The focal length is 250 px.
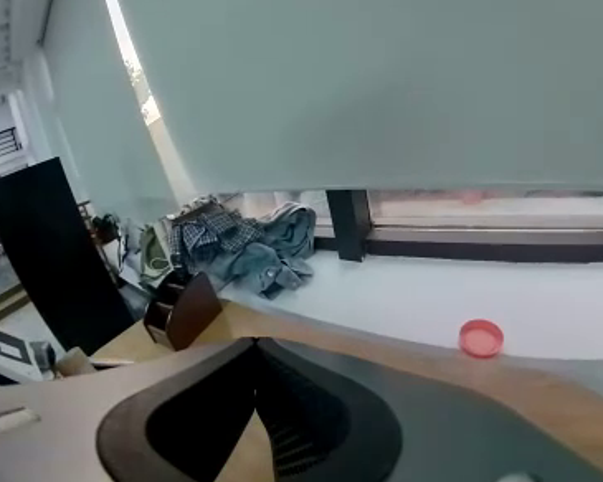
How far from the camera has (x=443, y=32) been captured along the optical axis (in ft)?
1.151

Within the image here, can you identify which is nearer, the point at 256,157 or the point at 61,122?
the point at 256,157

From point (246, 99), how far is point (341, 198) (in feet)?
1.311

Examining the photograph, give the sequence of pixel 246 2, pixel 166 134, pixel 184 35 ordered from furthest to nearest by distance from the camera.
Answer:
pixel 166 134, pixel 184 35, pixel 246 2

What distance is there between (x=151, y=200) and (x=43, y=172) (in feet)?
1.935

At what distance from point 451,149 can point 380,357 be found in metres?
0.409

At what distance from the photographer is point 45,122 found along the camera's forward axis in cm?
145.0

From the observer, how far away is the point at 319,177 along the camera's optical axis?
0.666 metres

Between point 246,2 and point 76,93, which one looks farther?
point 76,93

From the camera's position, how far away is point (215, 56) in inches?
24.07

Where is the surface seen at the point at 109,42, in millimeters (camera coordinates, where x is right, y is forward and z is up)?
(-898, 763, 972)

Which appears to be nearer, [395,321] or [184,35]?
[395,321]

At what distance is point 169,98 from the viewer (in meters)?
0.809

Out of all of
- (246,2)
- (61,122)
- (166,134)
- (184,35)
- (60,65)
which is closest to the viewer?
(246,2)

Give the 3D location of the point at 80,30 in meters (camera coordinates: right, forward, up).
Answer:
(-1.268, 0.808, 1.255)

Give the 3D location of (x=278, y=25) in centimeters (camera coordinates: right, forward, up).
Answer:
(-3.7, 48.7, 52.9)

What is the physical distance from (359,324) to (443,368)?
0.715 feet

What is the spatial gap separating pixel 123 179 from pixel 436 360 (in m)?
1.742

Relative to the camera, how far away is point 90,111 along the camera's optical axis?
114.9 cm

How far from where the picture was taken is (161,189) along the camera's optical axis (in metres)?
1.126

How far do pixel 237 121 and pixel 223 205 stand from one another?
0.295 metres

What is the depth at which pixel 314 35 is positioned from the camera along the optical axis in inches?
18.44

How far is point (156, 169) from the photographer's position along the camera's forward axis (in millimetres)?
1064
